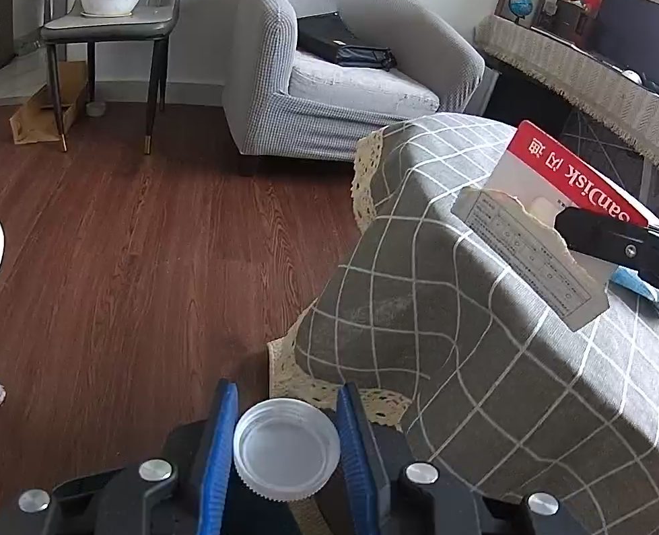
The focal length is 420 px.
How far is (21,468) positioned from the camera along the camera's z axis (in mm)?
455

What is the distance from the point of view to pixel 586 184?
156 millimetres

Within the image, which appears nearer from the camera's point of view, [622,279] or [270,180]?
[622,279]

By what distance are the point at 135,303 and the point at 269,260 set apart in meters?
0.328

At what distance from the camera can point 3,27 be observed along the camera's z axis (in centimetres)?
157.2

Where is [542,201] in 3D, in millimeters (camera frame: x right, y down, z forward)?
(98, -31, 170)

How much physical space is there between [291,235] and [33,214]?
2.287 feet

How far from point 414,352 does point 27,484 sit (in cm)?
60.2

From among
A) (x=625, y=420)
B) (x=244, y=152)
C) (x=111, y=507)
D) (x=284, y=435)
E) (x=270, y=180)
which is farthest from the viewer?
(x=270, y=180)

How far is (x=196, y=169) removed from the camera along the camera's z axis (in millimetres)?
1189

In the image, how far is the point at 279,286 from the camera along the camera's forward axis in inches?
35.74

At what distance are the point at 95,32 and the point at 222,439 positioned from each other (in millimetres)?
1249

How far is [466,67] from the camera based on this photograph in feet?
3.576

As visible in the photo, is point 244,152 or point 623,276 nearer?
point 623,276

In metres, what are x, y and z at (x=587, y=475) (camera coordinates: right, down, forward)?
(0.148, 0.112, 0.176)

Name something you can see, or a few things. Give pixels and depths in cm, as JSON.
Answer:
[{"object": "grey armchair", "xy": [344, 65], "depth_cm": 115.2}, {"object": "floor", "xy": [122, 247], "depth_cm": 87.1}, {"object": "round plastic lid", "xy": [287, 457], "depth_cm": 12.1}]

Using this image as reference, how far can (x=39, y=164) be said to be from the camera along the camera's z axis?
3.407ft

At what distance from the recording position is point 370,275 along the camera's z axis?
284 mm
